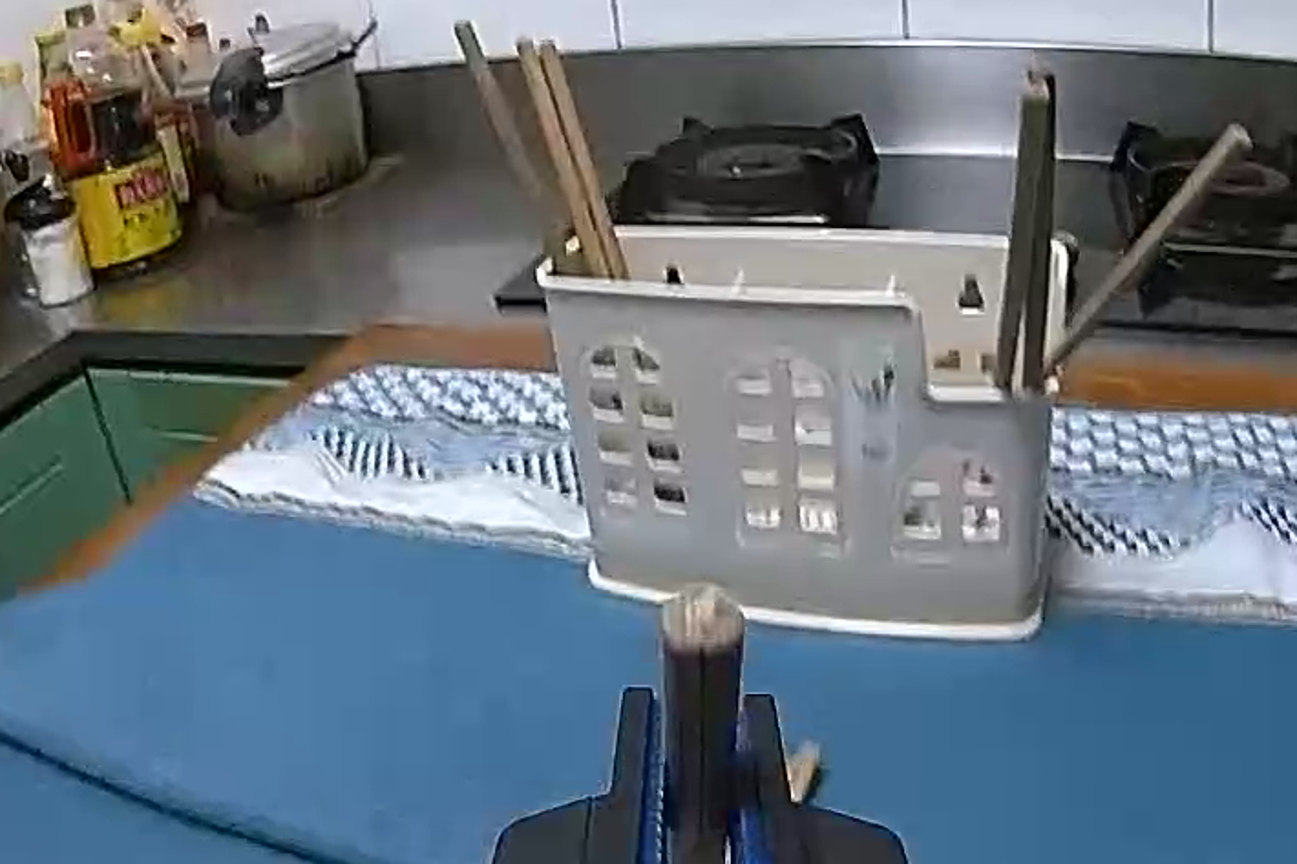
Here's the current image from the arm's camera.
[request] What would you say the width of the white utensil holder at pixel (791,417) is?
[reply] The white utensil holder at pixel (791,417) has a width of 18.5 cm.
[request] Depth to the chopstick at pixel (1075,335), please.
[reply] In camera coordinates, the chopstick at pixel (1075,335) has a depth of 36.9 cm.
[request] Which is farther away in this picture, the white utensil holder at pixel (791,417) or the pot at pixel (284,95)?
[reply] Of the white utensil holder at pixel (791,417) and the pot at pixel (284,95), the one sitting further away is the pot.
